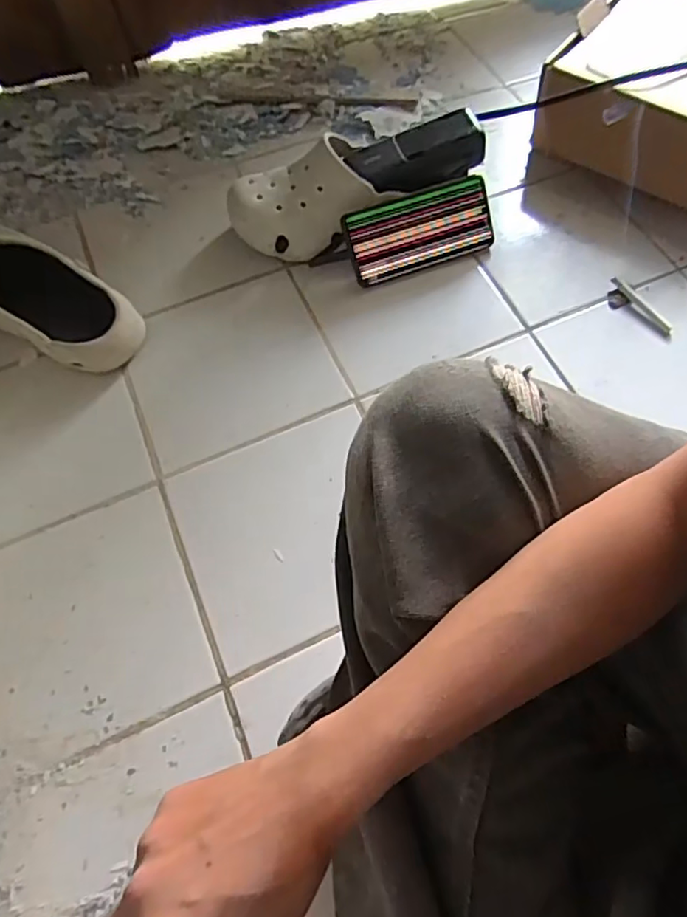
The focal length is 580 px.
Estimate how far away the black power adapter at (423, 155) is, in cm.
65.0
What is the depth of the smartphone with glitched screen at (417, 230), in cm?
65.1
